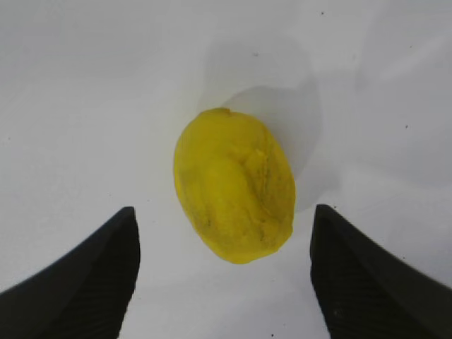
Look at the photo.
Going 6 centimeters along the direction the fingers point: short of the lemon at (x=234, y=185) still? nope
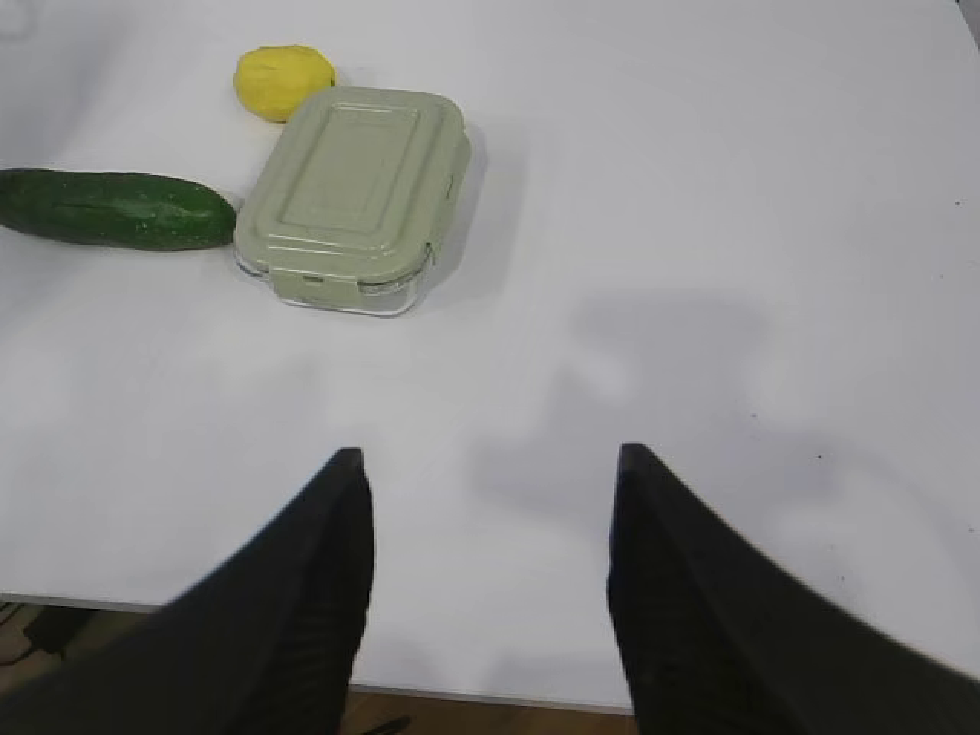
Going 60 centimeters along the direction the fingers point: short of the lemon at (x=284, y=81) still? nope
